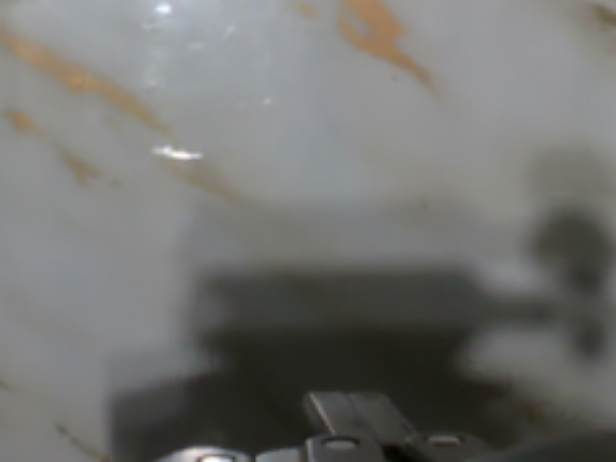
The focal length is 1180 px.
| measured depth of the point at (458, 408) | 43.7cm. |
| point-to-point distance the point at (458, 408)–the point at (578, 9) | 14.7cm. |
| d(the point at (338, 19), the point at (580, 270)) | 12.3cm. |
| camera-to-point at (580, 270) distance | 43.6cm. |
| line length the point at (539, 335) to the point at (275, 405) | 9.6cm. |
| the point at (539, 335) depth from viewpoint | 43.7cm. |
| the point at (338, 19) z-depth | 41.6cm. |
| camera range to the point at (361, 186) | 42.4cm. |
